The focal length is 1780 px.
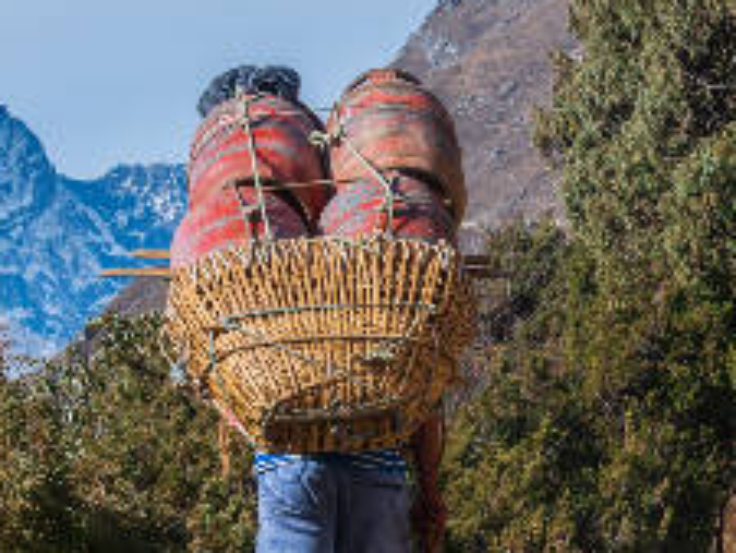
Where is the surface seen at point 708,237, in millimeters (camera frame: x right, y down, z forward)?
(3385, -388, 17640)

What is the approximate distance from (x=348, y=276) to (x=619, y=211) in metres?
17.7

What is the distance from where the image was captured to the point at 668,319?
17.8 m

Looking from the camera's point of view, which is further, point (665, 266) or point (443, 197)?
point (665, 266)

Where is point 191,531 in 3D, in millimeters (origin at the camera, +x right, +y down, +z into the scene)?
(-1180, 1707, 11864)

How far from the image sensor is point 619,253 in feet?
74.0

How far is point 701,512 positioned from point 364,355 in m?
11.1

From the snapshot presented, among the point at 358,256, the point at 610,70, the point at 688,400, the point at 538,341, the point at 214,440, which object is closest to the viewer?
the point at 358,256

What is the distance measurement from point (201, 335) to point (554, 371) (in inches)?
451

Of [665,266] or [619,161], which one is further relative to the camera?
[619,161]

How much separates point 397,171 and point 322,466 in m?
1.19

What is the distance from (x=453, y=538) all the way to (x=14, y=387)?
3929 millimetres

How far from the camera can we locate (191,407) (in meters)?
14.0

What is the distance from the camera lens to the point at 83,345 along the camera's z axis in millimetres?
21171

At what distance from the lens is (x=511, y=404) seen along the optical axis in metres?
17.4

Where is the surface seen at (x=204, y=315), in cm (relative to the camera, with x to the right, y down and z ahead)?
(-60, 15, 659)

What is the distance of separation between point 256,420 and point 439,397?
74 centimetres

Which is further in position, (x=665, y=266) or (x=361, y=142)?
(x=665, y=266)

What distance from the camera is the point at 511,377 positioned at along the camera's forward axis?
17.8 metres

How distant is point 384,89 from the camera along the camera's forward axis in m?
7.17

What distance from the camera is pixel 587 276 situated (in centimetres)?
2292

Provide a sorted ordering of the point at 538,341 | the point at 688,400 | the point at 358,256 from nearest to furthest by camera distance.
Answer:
the point at 358,256 → the point at 688,400 → the point at 538,341

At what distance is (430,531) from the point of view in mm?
7681
